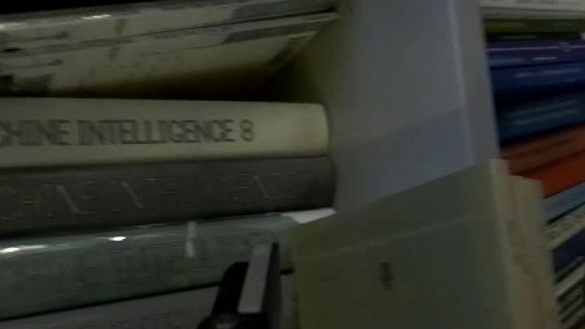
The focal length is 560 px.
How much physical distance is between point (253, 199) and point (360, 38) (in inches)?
5.26

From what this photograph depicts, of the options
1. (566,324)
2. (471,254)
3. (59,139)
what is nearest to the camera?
(471,254)

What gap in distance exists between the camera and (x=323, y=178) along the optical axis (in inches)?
15.97

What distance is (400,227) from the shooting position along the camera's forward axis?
1.018 feet

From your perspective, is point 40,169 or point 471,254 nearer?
point 471,254

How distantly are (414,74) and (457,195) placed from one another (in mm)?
97

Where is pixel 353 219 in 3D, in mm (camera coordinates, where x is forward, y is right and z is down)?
(345, 38, 34)

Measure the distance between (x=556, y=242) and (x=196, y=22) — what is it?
0.392 metres

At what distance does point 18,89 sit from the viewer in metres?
0.329

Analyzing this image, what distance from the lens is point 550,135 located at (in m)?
0.561

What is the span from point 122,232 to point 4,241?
0.197 ft

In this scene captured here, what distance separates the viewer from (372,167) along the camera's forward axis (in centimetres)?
37.4

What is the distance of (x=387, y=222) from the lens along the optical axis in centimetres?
31.8

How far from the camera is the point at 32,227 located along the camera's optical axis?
31.1 cm

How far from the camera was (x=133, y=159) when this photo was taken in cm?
34.8

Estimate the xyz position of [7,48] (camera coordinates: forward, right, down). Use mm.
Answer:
(294, -142, -58)

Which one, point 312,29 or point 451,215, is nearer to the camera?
point 451,215

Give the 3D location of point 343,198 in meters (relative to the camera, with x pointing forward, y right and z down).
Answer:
(0.402, 0.037, 0.025)

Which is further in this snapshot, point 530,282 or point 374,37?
point 374,37

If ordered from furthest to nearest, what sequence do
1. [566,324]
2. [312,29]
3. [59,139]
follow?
[566,324]
[312,29]
[59,139]

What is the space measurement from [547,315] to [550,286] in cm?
1.3

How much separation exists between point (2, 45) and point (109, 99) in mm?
73

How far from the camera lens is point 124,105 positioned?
35.5cm
